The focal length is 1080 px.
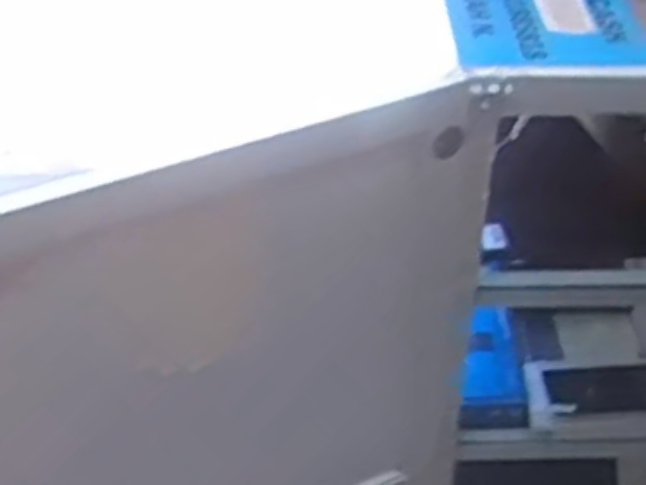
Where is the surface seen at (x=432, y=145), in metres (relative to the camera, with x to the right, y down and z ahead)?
(0.099, -0.087, 0.971)

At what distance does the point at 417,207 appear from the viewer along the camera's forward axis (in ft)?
3.403

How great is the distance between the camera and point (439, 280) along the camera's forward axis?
3.683 ft

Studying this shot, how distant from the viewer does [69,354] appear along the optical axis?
963 millimetres

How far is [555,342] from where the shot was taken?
1.338m

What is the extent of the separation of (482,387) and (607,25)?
17.86 inches

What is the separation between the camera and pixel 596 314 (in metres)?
1.357

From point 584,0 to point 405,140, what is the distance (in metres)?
0.248

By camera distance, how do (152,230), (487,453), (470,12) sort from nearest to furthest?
(152,230)
(470,12)
(487,453)

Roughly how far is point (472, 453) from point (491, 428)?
37 millimetres

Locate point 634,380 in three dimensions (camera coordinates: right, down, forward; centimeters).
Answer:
(39.2, 17.3, 134.5)

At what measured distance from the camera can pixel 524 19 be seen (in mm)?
1033

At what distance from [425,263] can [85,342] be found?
34.8 cm

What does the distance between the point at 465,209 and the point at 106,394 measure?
0.386 meters

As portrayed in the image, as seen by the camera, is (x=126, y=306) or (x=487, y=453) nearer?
(x=126, y=306)

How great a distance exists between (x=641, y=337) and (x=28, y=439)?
30.03 inches

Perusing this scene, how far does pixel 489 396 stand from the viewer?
4.122 feet

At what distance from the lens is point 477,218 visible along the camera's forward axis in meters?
1.075

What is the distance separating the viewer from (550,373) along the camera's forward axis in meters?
1.295

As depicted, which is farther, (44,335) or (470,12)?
(470,12)

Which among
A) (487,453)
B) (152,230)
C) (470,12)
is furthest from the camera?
(487,453)

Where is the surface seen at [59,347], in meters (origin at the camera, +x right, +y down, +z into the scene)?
(-0.230, 0.092, 0.953)

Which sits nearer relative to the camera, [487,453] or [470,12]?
[470,12]
